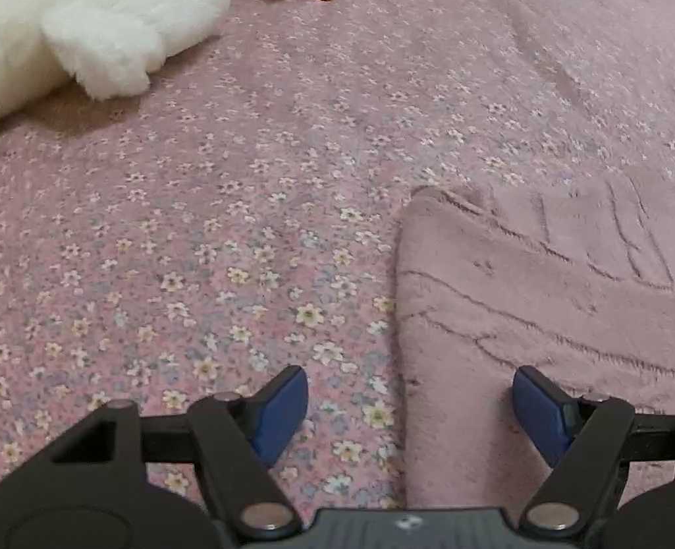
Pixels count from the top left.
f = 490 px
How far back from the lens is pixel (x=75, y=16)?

Around 11.6 inches

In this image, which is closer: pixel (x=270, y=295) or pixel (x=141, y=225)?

Pixel (x=270, y=295)

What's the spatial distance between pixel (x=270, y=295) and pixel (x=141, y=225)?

Around 3.7 inches

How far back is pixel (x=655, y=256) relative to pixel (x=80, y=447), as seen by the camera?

Around 5.3 inches

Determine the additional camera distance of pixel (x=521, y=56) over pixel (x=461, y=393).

Around 8.6 inches

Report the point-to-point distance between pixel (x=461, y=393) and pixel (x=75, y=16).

Around 14.4 inches

